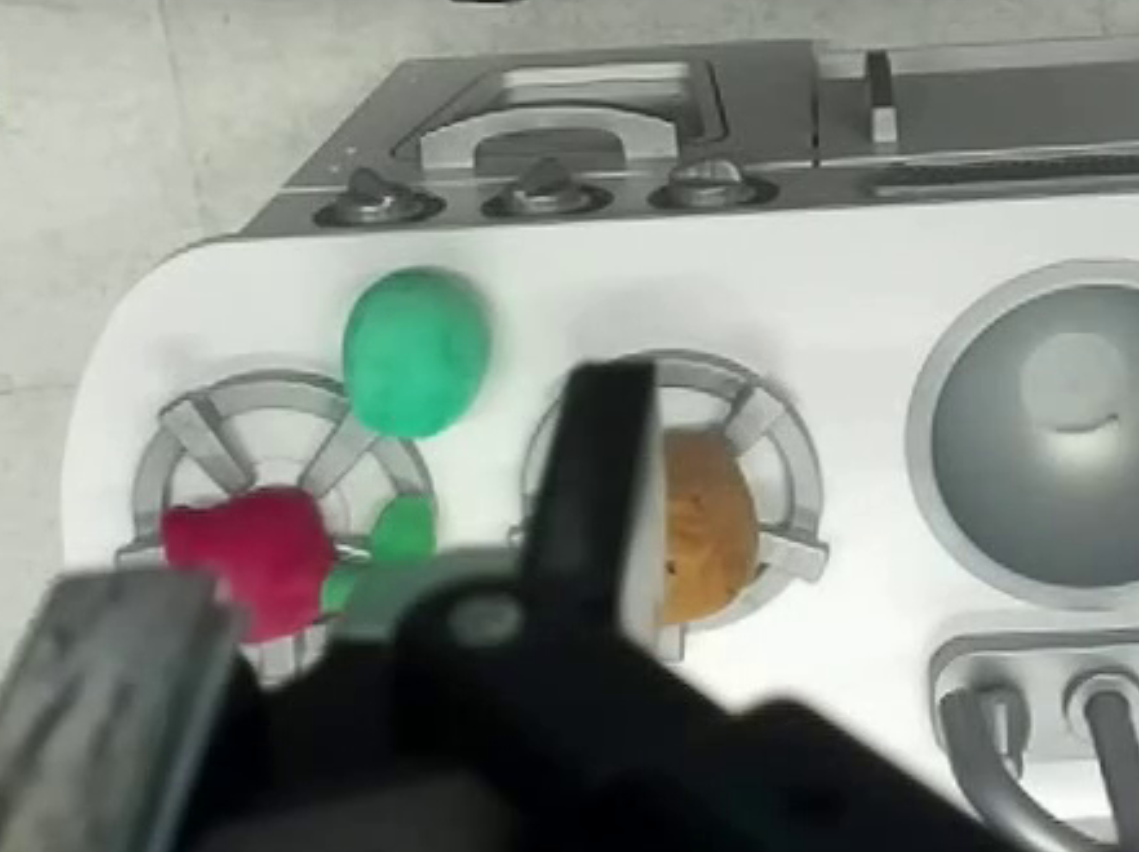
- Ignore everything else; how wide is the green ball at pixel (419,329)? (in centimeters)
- Approximately 5.9 cm.
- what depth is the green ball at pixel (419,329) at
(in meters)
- The camera is 0.764 m from the green ball at pixel (419,329).
